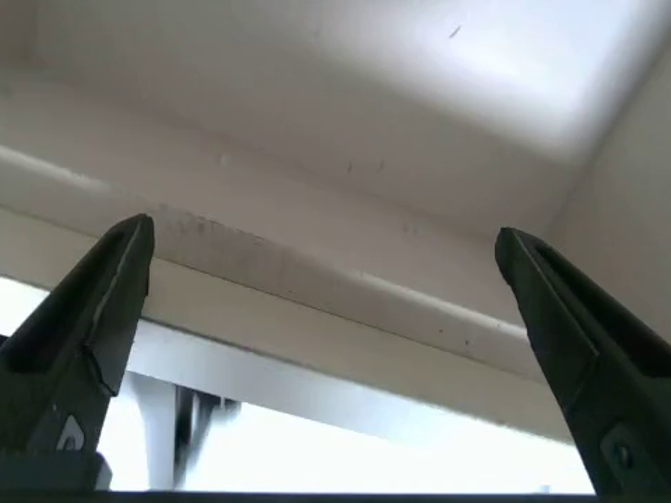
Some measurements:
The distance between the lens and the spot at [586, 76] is 0.27 metres.
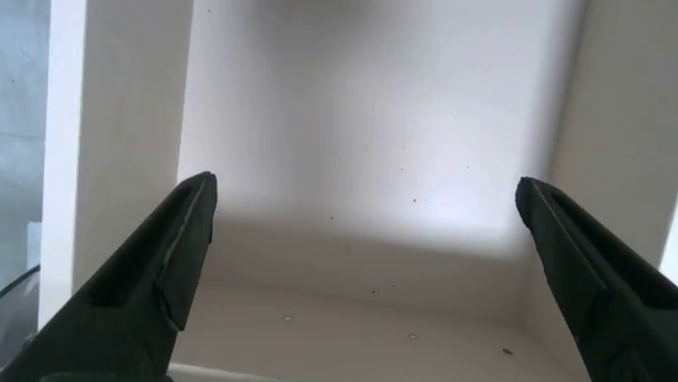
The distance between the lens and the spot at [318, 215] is 0.32 metres.
